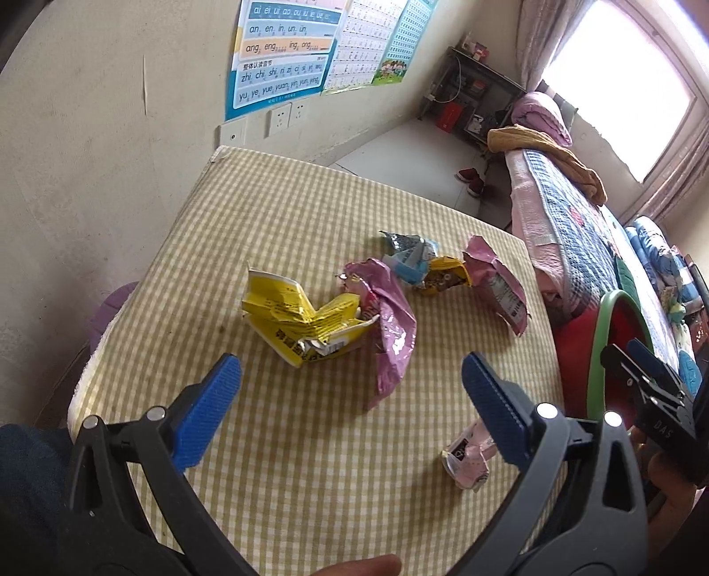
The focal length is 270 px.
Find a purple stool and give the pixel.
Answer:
(109,315)

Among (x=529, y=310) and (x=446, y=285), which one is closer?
(x=446, y=285)

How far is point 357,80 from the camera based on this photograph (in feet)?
2.85

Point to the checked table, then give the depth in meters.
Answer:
(288, 479), 0.165 meters

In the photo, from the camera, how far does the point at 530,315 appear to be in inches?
13.67

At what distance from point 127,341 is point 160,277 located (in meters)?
0.07

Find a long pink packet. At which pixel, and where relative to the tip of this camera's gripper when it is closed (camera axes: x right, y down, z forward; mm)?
(501,288), offset (172, -23, 151)

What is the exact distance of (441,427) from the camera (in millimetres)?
223

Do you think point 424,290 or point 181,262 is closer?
point 181,262

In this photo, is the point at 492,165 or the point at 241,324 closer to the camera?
the point at 241,324

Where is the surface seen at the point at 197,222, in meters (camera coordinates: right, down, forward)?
(-0.174, -0.063, 0.267)

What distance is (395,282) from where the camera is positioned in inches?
10.71

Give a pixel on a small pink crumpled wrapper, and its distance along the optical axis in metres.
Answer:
(468, 457), 0.187 metres

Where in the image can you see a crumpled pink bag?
(392, 328)

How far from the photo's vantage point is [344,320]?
0.741 ft

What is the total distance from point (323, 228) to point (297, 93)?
1.955 feet

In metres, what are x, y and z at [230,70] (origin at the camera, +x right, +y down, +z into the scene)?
(-0.252, -0.429, 0.399)

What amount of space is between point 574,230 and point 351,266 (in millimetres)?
655

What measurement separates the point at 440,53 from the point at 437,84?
358mm

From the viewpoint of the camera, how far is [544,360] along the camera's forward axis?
30.8 centimetres

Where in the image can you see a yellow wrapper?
(301, 324)

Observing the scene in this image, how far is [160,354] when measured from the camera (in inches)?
7.26

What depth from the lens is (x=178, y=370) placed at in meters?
0.18
